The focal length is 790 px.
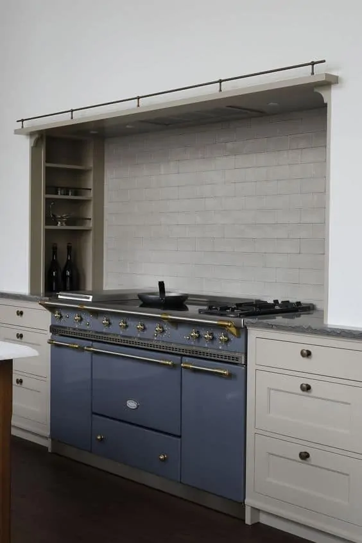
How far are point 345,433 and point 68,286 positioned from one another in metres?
3.01

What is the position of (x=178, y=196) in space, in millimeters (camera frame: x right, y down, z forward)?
(-15, -515, 5418)

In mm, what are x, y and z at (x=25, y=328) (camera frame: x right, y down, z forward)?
(-1082, 401, 5539)

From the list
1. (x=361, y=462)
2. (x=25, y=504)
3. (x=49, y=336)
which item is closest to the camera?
(x=361, y=462)

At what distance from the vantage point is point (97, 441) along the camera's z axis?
4.88 meters

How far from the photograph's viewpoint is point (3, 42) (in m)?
6.13

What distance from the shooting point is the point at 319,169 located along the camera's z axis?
4.54 metres

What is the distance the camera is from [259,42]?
413 cm

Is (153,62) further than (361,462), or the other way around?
(153,62)

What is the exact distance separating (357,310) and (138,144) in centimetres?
258

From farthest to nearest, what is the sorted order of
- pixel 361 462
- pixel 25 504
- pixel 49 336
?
pixel 49 336 > pixel 25 504 > pixel 361 462

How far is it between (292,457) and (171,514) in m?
0.79

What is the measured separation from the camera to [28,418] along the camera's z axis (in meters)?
5.52

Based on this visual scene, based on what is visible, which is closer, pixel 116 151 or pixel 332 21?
pixel 332 21

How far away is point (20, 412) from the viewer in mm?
5594

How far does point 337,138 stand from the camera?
3.74 meters

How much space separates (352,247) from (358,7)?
1106mm

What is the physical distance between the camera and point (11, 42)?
239 inches

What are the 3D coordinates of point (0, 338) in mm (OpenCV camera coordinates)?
(-1317, 489, 5785)

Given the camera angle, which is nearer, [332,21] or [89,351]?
[332,21]

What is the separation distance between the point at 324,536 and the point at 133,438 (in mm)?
1330

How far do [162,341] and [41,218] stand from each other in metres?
1.84

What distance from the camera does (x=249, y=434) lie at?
3.98m
